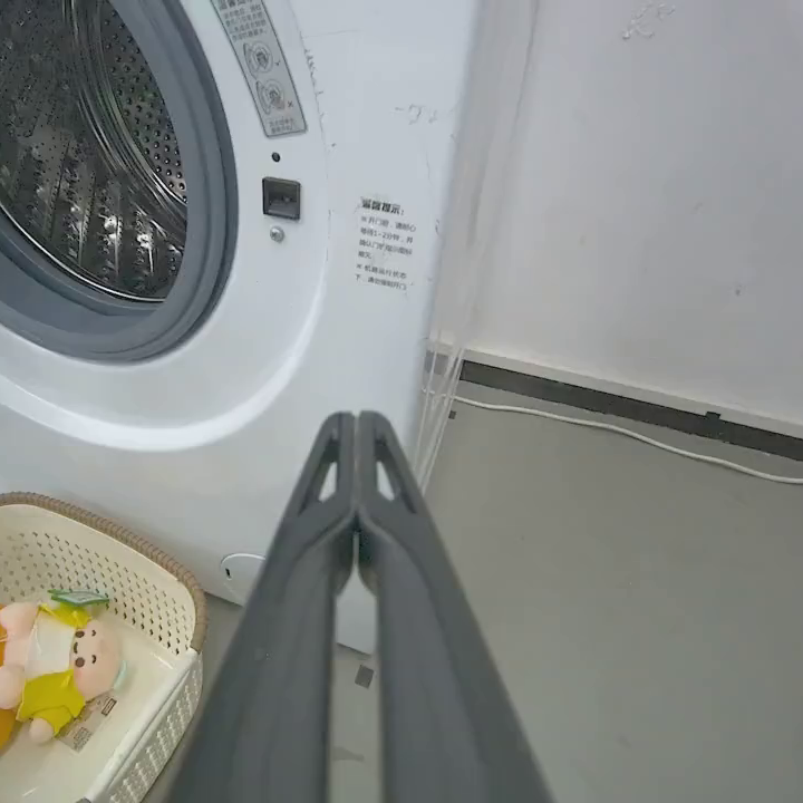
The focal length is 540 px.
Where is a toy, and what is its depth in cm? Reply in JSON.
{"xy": [60, 670], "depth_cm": 49.7}
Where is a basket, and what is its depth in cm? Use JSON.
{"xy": [26, 544], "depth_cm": 58.1}
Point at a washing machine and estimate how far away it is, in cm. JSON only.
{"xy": [139, 360], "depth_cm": 44.8}
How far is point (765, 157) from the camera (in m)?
0.633
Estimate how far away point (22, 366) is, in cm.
50.8
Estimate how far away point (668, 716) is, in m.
0.550
